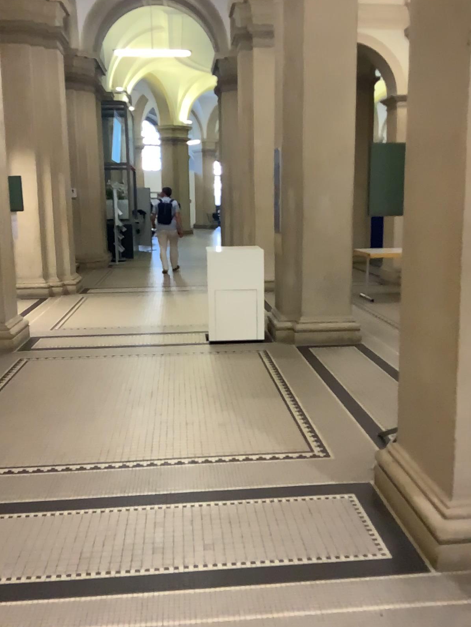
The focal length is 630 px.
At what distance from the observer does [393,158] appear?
3.45 meters

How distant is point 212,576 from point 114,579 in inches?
15.4

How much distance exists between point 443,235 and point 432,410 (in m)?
0.80

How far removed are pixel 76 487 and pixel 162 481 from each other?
455 mm

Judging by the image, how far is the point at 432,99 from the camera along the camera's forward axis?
2.70m

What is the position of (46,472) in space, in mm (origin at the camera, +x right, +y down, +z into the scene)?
(-1060, 893, 3549)

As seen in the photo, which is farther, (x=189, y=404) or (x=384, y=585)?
(x=189, y=404)

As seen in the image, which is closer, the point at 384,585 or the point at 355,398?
the point at 384,585

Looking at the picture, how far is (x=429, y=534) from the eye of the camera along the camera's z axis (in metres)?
2.68

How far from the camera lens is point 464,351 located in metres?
2.50

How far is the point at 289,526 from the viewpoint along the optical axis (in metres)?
2.96

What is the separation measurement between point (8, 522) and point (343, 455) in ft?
6.15

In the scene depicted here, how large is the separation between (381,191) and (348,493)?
1.63m

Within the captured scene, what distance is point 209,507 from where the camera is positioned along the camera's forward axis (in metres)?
3.14

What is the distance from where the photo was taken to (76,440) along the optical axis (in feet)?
13.1

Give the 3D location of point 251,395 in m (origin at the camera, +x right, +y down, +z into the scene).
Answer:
(0.12, 0.63, 4.81)

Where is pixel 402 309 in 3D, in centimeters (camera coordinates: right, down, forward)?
(82, -2, 309)

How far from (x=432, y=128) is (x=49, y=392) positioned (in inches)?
137

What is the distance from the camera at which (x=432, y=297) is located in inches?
110

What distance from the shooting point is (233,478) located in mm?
3455
